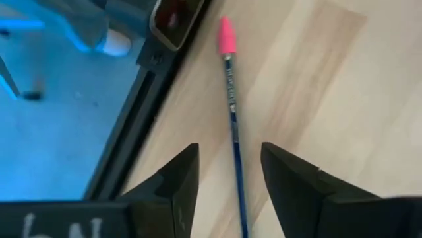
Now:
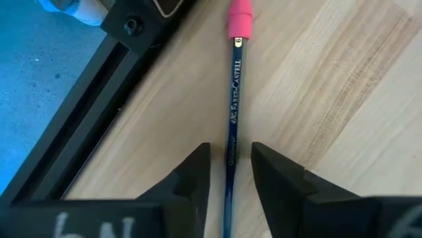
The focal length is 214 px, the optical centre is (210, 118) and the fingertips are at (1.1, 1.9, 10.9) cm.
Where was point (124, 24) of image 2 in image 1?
[151, 58]
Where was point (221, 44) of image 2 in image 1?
[217, 61]
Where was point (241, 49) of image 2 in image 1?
[230, 60]
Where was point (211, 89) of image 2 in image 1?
[214, 92]
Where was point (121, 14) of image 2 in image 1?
[148, 52]
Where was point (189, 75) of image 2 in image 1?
[198, 85]
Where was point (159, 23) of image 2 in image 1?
[173, 53]
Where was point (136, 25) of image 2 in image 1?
[158, 57]
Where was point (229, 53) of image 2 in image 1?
[222, 65]
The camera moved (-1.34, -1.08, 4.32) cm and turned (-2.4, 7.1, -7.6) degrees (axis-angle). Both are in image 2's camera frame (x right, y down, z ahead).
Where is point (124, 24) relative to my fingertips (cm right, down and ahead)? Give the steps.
In image 1: (151, 58)
Lens distortion: small
Without the rotation = (151, 58) rotated by (2.4, -7.1, 7.6) degrees = (130, 36)
Parallax in y = 36 − 24 = 12 px
Pixels from centre = 36 − 118 = -82 px
Depth = (focal length × move down − pixels from centre × move ahead) / parallax = (214 × (-1.08) − (-82) × 4.32) / 12 = (-231.12 − (-354.24)) / 12 = 123.12 / 12 = 10.3 cm
Right of the camera = (x − centre x) × depth / focal length = (124 − 210) × 10.3 / 214 = -4.1 cm
Down from the camera = (y − centre y) × depth / focal length = (24 − 118) × 10.3 / 214 = -4.5 cm
Offset = (right, down, depth) − fingertips = (-4.1, -4.5, 10.3) − (1.1, 1.9, 10.9) = (-5.2, -6.4, -0.6) cm
Would the fingertips close on that exact spot? no
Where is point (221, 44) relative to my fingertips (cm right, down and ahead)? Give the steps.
In image 1: (217, 61)
Lens distortion: small
Without the rotation = (217, 61) rotated by (2.4, -7.1, 7.6) degrees = (199, 51)
Parallax in x = 199 − 221 = -22 px
Pixels from centre = 199 − 210 = -11 px
Depth = (focal length × move right − pixels from centre × move ahead) / parallax = (214 × (-1.34) − (-11) × 4.32) / (-22) = (-286.76 − (-47.52)) / (-22) = -239.24 / (-22) = 10.9 cm
Right of the camera = (x − centre x) × depth / focal length = (221 − 210) × 10.9 / 214 = 0.6 cm
Down from the camera = (y − centre y) × depth / focal length = (44 − 118) × 10.9 / 214 = -3.8 cm
Offset = (right, down, depth) − fingertips = (0.6, -3.8, 10.9) − (1.1, 1.9, 10.9) = (-0.5, -5.7, 0.0) cm
Would the fingertips close on that exact spot? no
